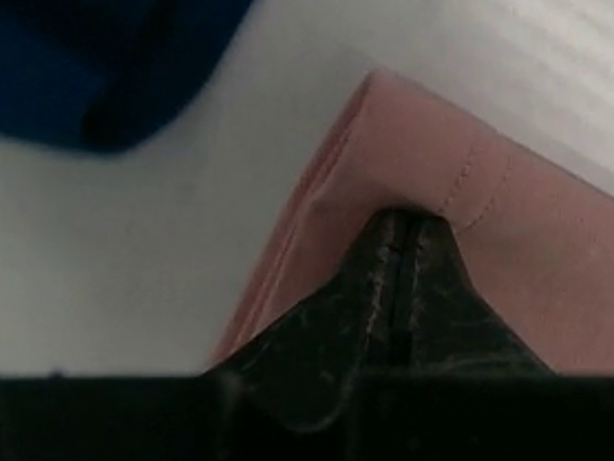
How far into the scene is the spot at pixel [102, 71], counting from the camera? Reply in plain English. The camera depth at the spot at pixel [102, 71] is 13.3 cm.
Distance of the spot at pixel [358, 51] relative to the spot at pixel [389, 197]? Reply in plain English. The actual distance between the spot at pixel [389, 197] and the spot at pixel [358, 51] is close to 2.5 cm.
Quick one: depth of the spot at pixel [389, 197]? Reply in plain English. From the viewpoint of this photo, the spot at pixel [389, 197] is 14.5 cm away.
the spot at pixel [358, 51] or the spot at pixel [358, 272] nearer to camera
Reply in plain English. Between the spot at pixel [358, 272] and the spot at pixel [358, 51], the nearer to the camera turns out to be the spot at pixel [358, 272].
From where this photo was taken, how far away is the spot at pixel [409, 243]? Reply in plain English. The camera sees the spot at pixel [409, 243] at a depth of 12.8 cm.
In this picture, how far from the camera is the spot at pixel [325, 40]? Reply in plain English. The distance from the camera to the spot at pixel [325, 40] is 14.5 cm.
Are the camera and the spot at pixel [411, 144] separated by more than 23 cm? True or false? False
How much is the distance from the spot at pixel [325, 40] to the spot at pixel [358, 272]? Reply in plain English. In the real scene, the spot at pixel [325, 40] and the spot at pixel [358, 272] are separated by 4.8 cm, point to point.
